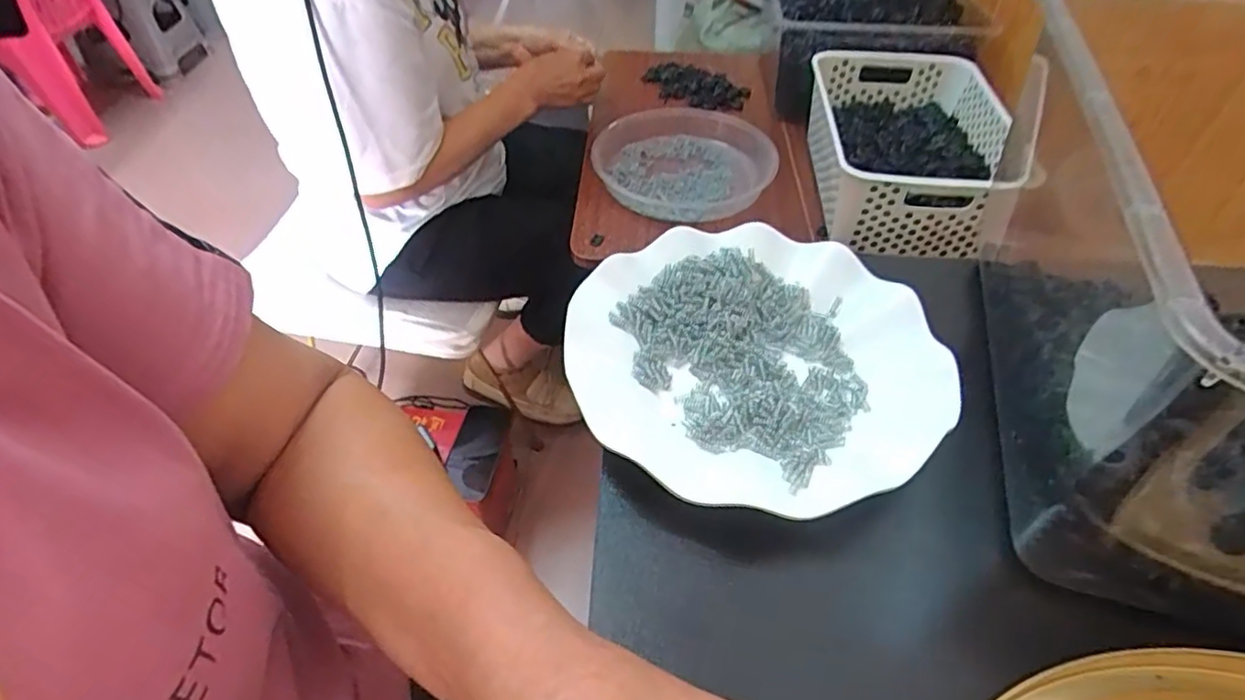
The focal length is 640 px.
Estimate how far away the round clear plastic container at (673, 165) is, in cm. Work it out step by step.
Edge pixels: (590, 147), (776, 175)
Physical size ≈ 24.9 cm
Apparent size = √((776 - 590)² + (175 - 147)²) = 188 px
Distance = focal length · physical size / apparent size = 640 · 24.9 / 188 = 84.8 cm
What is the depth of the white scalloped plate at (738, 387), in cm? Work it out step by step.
Edge pixels: (565, 375), (960, 375)
Physical size ≈ 20.3 cm
Apparent size = 960 - 565 = 395 px
Distance = focal length · physical size / apparent size = 640 · 20.3 / 395 = 32.9 cm
